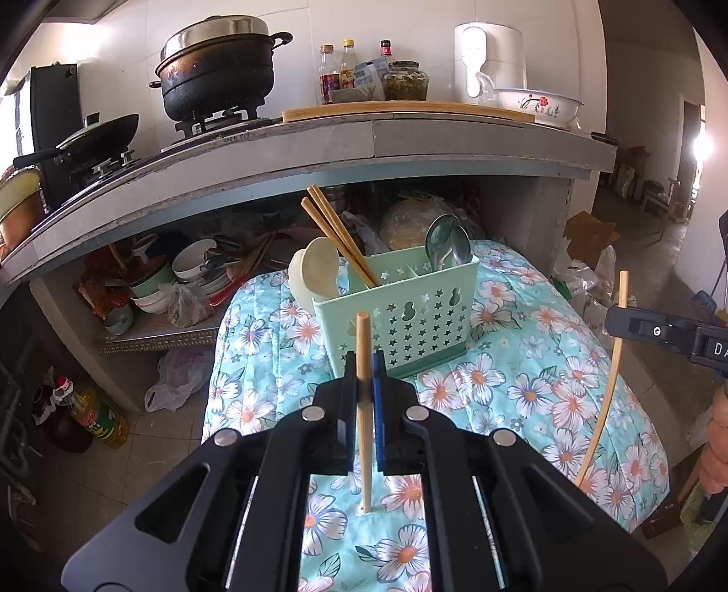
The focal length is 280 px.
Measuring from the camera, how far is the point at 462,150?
15.15 inches

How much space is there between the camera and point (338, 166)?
0.377 m

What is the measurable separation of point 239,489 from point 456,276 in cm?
27.4

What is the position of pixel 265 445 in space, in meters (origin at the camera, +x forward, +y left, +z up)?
(0.072, 0.030, -0.045)

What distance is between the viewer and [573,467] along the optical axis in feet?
0.676

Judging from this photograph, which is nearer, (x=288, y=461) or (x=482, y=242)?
(x=288, y=461)

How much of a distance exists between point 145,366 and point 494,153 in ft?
4.245

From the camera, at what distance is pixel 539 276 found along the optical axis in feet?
1.541

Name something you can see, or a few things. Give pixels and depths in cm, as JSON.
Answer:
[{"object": "counter", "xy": [317, 155], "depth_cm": 36.1}]

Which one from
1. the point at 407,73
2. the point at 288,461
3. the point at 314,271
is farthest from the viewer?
the point at 407,73

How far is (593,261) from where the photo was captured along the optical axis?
0.944m

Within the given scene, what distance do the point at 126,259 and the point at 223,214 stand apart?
0.487 meters

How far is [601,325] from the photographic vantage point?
856 mm

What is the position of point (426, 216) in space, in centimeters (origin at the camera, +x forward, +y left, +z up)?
(59.2, -13.7, 17.3)

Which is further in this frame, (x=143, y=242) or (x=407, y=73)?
(x=143, y=242)

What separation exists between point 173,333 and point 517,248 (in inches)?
36.21

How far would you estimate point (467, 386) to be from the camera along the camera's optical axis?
0.316 m

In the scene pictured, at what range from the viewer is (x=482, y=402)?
11.73 inches
